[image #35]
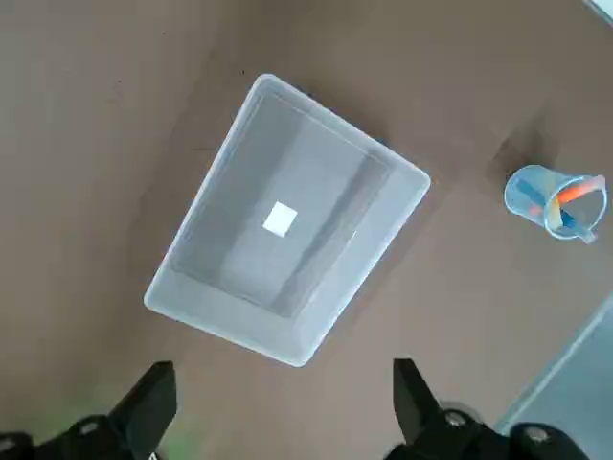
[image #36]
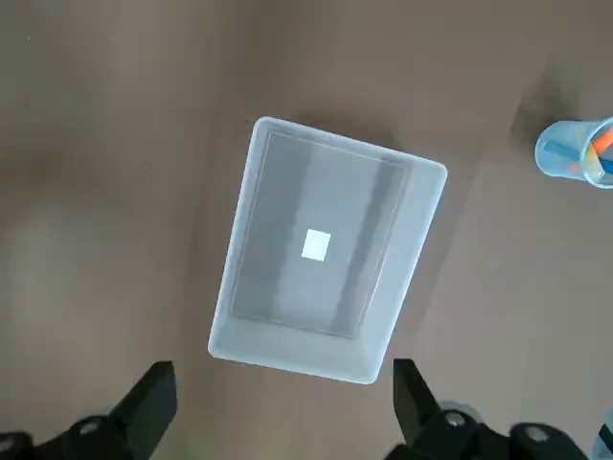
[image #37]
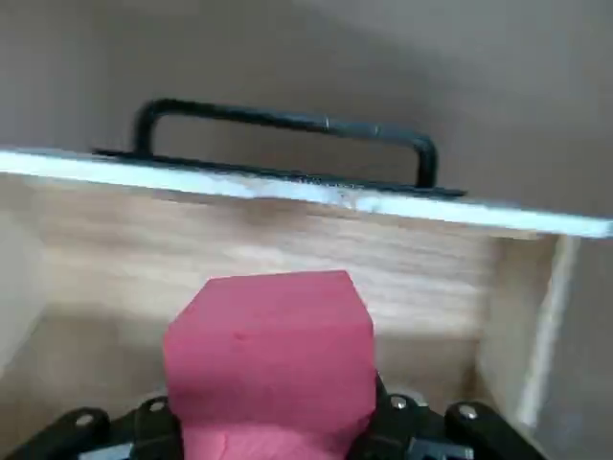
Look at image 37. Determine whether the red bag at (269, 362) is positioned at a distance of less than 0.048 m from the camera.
no
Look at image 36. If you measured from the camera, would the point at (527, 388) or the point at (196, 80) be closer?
the point at (196, 80)
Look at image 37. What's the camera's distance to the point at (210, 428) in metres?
approximately 0.099 m
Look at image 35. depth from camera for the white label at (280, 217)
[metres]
approximately 0.555 m
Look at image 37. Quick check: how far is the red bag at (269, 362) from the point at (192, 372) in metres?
approximately 0.021 m
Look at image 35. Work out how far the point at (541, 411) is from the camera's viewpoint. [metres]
approximately 0.781 m
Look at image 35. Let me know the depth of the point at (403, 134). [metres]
approximately 0.533 m
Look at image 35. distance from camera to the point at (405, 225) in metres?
approximately 0.585 m
